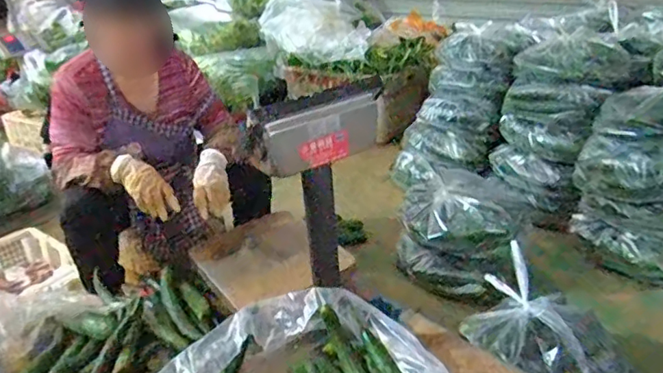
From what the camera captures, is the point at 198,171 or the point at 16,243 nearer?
the point at 198,171

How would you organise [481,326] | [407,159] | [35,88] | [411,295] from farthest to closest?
[35,88] → [407,159] → [411,295] → [481,326]

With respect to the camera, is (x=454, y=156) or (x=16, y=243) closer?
(x=16, y=243)

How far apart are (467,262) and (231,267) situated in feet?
2.102

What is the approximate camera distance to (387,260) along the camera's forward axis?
5.457 ft

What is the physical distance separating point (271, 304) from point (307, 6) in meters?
2.173

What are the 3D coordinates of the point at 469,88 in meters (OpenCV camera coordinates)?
(0.516, -0.368, 2.001)

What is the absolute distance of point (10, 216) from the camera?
6.807 ft

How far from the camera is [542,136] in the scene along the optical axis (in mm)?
1827

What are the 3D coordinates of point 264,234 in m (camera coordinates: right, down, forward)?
(-0.167, 0.119, 1.335)

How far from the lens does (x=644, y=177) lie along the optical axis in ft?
4.910

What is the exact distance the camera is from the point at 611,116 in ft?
5.133

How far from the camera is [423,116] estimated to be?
2.132 metres

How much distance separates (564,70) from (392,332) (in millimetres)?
1286

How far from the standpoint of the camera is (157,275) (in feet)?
4.292

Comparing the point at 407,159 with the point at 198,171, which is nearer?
the point at 198,171

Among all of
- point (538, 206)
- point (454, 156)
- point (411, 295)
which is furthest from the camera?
point (454, 156)

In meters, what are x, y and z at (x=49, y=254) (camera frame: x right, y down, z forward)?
(-0.843, 0.202, 1.599)

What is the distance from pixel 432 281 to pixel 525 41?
44.85 inches

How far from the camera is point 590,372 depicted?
110.1cm

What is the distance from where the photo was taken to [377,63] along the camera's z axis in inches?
98.87

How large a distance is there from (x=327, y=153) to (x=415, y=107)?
172.5cm

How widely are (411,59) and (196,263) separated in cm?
165.8
